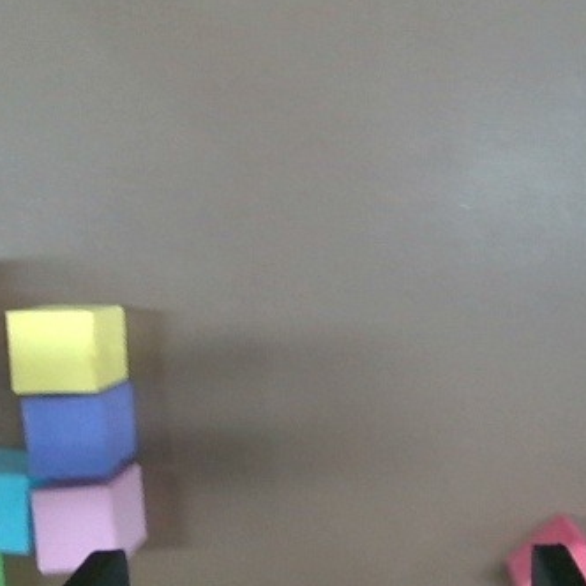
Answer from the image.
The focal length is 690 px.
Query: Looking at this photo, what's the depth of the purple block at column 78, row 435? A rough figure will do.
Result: 0.49 meters.
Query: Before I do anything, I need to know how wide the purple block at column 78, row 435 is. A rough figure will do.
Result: 0.08 meters.
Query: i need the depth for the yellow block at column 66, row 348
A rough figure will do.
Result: 0.48 meters.
